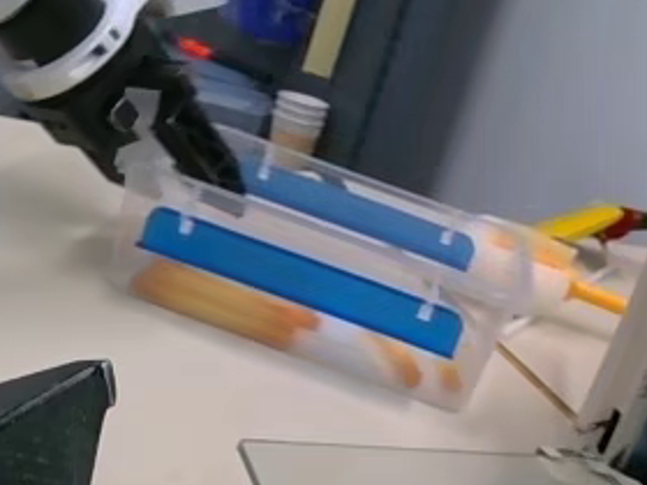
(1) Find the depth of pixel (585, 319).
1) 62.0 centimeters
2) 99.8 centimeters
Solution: 1) 62.0 centimeters
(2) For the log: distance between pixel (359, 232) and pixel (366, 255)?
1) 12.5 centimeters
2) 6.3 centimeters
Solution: 1) 12.5 centimeters
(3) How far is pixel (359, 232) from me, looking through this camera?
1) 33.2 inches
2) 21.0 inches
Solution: 2) 21.0 inches
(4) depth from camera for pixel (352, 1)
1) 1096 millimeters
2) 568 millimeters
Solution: 1) 1096 millimeters
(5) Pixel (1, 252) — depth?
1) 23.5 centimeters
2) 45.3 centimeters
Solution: 2) 45.3 centimeters
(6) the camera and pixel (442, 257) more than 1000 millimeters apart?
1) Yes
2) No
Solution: 2) No
